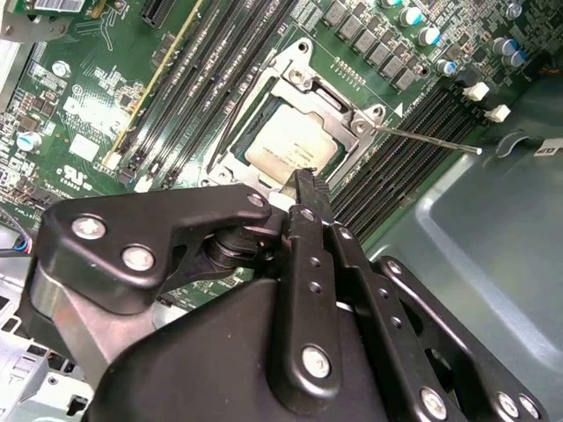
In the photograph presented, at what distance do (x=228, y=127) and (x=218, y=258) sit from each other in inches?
4.09

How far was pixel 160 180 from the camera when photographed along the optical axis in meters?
0.20

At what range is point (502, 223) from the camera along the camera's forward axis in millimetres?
176

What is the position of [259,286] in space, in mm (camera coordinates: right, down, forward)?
(-5, 19, 87)

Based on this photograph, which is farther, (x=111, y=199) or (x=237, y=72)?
(x=237, y=72)

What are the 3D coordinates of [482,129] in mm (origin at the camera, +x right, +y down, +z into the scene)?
(123, -48, 210)

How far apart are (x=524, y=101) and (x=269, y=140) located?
151 mm

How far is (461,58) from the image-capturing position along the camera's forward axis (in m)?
0.19

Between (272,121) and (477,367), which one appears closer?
(477,367)

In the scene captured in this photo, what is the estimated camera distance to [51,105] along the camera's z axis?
0.18 meters

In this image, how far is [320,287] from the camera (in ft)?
0.29

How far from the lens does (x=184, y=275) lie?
103mm

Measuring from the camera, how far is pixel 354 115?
0.20 meters

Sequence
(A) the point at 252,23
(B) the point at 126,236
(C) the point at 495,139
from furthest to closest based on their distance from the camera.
1. (C) the point at 495,139
2. (A) the point at 252,23
3. (B) the point at 126,236

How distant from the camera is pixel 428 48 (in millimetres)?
187

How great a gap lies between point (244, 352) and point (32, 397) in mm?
165

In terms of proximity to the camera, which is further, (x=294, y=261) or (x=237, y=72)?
(x=237, y=72)

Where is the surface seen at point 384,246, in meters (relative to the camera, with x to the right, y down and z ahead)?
(0.071, 0.026, 0.235)

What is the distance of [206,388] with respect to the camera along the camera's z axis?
0.189ft

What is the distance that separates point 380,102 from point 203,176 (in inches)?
4.38

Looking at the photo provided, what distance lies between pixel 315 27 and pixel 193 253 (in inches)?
5.36

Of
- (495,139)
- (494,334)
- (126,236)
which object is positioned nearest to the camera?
(126,236)

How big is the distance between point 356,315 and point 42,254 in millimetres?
76
